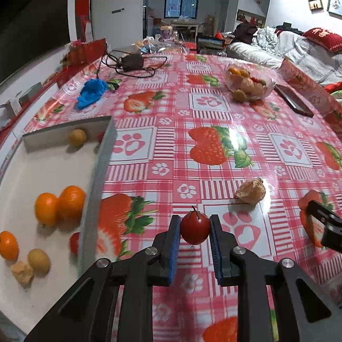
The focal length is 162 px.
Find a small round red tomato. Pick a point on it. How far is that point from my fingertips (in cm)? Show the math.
Where the fingertips would meet: at (193, 221), depth ~ 13.1 cm
Small round red tomato: at (195, 228), depth ~ 10.7 cm
Forward = object depth - fingertip depth = 10.7 - 13.1 = -2.4 cm
Right of the fingertips ~ 0.1 cm
Down from the fingertips ~ -0.1 cm
Total distance = sqrt(forward**2 + right**2 + down**2) = sqrt((-2.4)**2 + 0.1**2 + (-0.1)**2) = 2.4 cm
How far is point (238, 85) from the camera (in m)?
0.291
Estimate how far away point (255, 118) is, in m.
0.271
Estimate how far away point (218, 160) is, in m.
0.201
